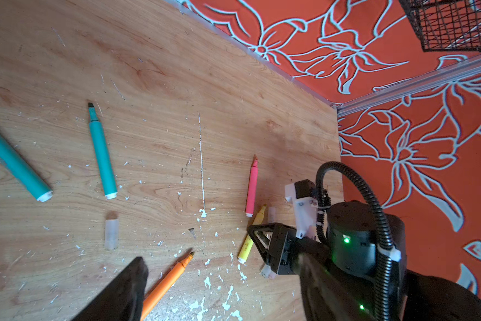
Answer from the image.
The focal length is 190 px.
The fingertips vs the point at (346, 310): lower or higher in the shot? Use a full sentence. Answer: In the shot, the fingertips appear higher than the point at (346, 310).
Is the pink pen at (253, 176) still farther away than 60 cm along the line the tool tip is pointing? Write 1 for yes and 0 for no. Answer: 0
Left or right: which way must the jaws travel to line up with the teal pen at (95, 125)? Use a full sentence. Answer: In the photo, the teal pen at (95, 125) is found to the left of the gripper.
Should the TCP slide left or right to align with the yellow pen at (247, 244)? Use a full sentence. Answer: From the hand's current position, the yellow pen at (247, 244) is to the right.
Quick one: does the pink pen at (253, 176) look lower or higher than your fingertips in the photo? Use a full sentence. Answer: In the photo, the pink pen at (253, 176) appears higher than the fingertips.
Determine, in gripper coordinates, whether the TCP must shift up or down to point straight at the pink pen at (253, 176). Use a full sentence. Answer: To aim directly at the pink pen at (253, 176), the end effector must shift, in its own frame, down.
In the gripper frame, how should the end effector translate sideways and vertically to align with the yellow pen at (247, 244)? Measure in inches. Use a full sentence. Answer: To center the yellow pen at (247, 244) on the tool axis, the gripper moves 2 in to the right and 9 in down.
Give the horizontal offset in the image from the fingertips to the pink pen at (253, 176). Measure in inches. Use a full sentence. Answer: Taken left-right from the claw, the pink pen at (253, 176) is located 3 in to the right.
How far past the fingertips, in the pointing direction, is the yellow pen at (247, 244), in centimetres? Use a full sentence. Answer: For the fingertips to be even with the yellow pen at (247, 244), the arm must advance 20 cm.
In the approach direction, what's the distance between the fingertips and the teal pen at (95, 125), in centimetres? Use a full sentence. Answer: The remaining forward travel before the fingers are even with the teal pen at (95, 125) is 18 cm.
